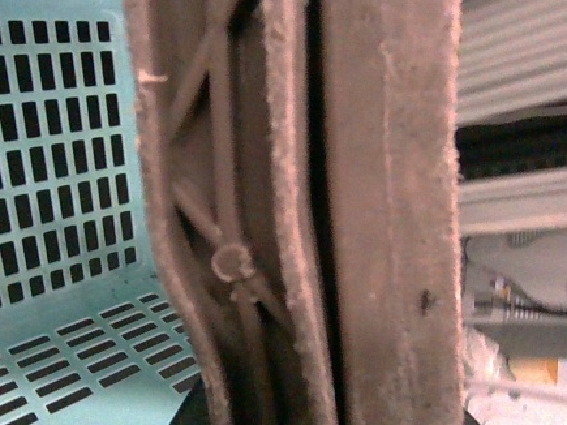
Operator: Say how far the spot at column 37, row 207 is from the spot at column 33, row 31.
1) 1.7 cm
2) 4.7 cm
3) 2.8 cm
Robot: 2)
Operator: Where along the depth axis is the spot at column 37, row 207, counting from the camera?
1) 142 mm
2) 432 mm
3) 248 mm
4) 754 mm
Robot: 1)
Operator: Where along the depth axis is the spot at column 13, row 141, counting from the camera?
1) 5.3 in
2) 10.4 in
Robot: 1)
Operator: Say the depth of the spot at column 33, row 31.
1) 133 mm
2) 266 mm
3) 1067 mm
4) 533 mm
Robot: 1)
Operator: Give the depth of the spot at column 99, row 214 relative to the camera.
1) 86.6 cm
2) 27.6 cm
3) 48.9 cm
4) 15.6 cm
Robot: 4)
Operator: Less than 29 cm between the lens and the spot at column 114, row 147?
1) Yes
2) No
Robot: 1)
